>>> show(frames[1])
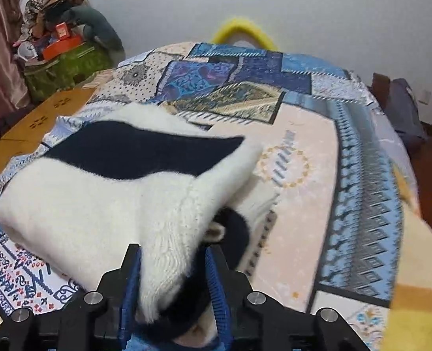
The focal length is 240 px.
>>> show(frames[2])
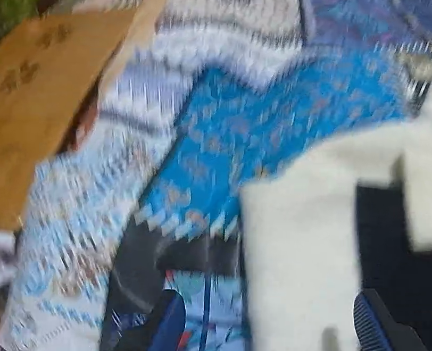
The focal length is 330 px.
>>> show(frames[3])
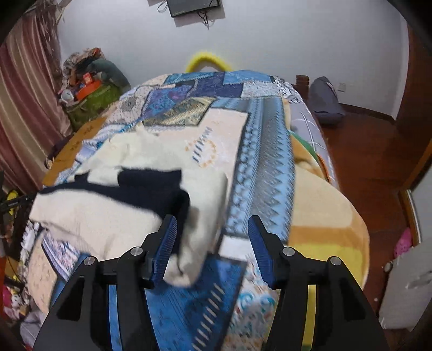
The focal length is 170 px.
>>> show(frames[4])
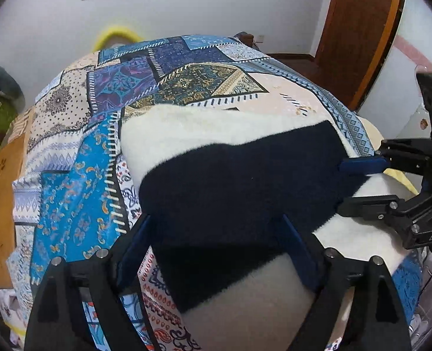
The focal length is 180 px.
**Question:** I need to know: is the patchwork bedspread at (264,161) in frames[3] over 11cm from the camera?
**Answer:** yes

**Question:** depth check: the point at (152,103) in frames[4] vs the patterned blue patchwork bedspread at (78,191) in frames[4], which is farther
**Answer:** point at (152,103) in frames[4]

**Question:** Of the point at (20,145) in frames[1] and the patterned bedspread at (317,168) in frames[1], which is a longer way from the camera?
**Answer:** point at (20,145) in frames[1]

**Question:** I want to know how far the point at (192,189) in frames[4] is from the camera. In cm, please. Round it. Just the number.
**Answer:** 12

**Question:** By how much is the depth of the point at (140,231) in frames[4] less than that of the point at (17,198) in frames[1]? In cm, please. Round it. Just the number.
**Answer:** 7

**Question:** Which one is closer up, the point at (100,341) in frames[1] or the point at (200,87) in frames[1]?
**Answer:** point at (100,341) in frames[1]

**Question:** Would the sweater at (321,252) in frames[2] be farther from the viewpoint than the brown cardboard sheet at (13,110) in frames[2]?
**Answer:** no

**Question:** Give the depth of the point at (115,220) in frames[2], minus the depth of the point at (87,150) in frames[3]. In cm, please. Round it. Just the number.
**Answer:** -31

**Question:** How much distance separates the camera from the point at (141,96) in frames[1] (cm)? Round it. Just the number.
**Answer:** 64

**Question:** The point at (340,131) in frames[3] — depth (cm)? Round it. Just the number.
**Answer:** 102

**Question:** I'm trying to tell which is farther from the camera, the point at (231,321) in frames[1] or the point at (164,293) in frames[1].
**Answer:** point at (164,293) in frames[1]

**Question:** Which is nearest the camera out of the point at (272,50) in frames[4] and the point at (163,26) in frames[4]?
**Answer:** point at (163,26) in frames[4]

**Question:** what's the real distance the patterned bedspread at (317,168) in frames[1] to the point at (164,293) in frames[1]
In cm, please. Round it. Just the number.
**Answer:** 22

